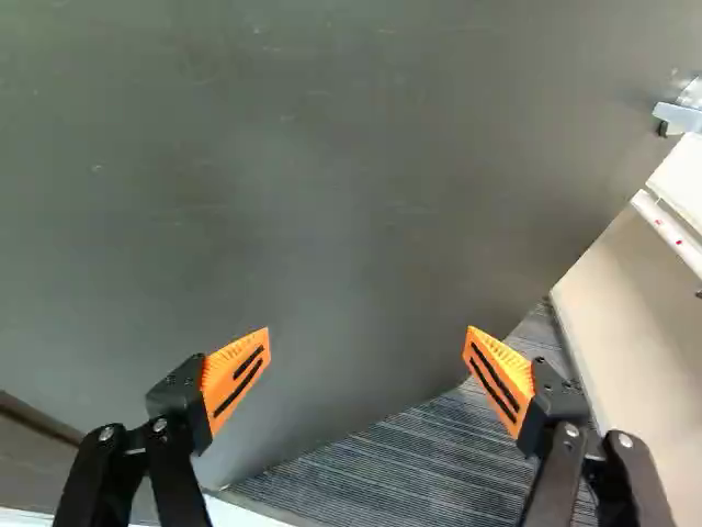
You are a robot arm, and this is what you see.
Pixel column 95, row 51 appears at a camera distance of 0.124 m.
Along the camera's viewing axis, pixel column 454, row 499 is 0.809 m out.
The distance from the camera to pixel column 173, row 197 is 0.185 m.
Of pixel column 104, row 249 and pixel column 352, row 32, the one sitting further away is pixel column 104, row 249.
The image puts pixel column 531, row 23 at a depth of 0.191 m.
